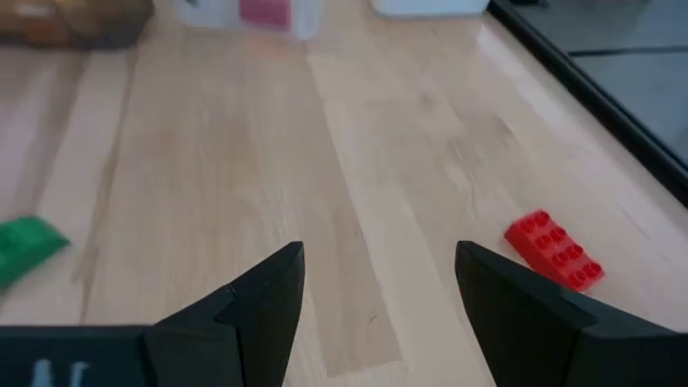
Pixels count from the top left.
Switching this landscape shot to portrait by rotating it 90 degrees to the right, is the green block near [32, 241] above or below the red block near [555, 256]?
above
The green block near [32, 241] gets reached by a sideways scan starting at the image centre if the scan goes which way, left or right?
left
